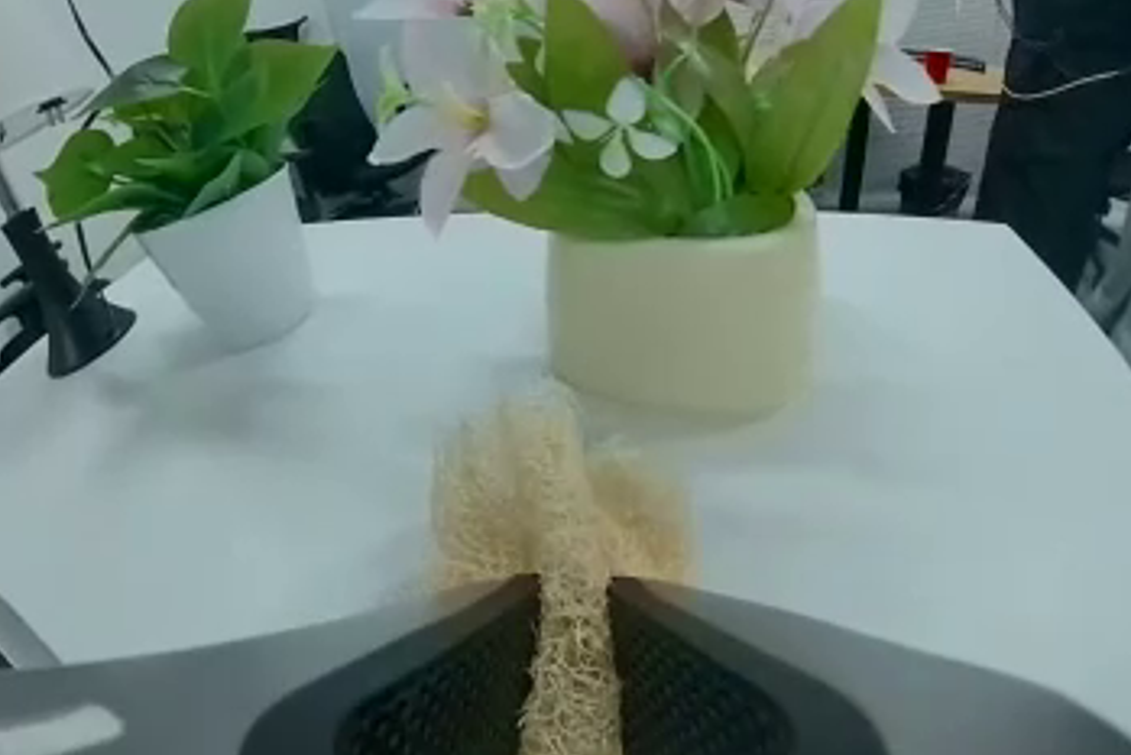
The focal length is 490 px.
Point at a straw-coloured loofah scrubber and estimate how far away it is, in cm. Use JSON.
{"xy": [555, 497], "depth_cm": 10.7}
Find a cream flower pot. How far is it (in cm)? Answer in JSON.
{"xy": [685, 306], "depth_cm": 17.3}
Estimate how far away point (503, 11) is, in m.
0.129
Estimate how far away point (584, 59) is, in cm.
12.4
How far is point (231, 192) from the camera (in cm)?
22.8
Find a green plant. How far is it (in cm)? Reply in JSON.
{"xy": [221, 228], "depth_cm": 23.0}
